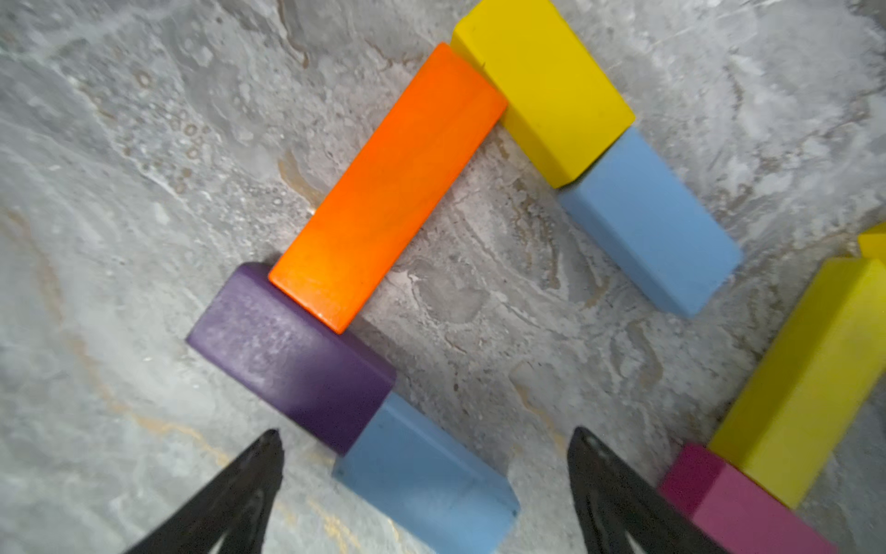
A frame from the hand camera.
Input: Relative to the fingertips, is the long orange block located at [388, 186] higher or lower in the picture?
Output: higher
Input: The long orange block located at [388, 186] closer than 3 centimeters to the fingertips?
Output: no
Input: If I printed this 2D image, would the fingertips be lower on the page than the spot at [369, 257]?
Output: yes
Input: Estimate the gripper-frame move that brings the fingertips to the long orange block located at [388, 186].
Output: 1.4 centimeters to the left, 6.6 centimeters up, 3.7 centimeters forward
